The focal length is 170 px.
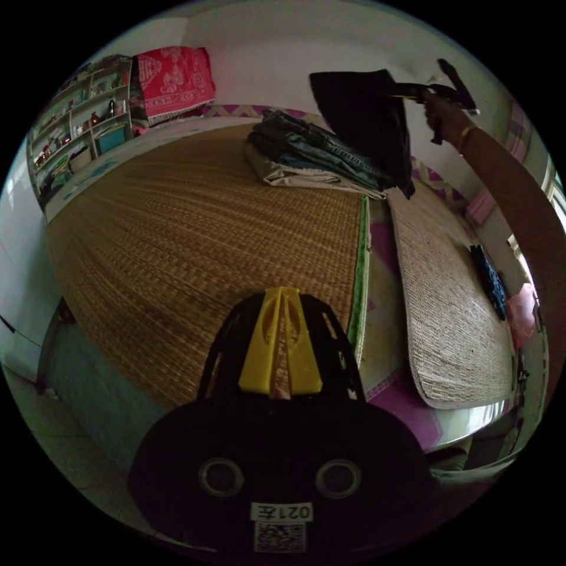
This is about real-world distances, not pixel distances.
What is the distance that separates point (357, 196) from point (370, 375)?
0.475 m

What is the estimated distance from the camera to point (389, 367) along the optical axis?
0.719 ft

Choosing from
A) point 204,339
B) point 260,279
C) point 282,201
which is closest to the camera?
point 204,339

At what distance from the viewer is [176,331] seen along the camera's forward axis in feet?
0.569

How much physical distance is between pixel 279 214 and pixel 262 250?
0.345 feet

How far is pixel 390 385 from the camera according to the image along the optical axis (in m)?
0.203

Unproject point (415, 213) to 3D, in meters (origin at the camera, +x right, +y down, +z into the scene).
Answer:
(0.573, -0.330, 0.575)

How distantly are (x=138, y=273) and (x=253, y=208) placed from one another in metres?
0.247

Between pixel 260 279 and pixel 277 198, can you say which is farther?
pixel 277 198

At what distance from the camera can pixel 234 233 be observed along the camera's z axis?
0.893 feet

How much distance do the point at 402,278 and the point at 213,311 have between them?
35.9 centimetres

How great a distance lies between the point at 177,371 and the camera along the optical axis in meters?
0.150

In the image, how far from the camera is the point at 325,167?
0.393 meters

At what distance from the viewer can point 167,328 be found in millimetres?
172

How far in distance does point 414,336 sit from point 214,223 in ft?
1.361

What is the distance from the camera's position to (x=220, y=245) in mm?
254

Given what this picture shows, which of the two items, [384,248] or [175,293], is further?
[384,248]

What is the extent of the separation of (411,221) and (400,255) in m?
0.302

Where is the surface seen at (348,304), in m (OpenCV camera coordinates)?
(0.090, 0.026, 0.238)

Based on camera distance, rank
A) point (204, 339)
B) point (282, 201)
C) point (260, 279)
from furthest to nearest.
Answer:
point (282, 201) > point (260, 279) > point (204, 339)

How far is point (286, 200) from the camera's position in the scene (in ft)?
1.155

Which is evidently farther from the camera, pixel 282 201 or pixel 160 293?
pixel 282 201

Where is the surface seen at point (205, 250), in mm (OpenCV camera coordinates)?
(-130, -58, 245)
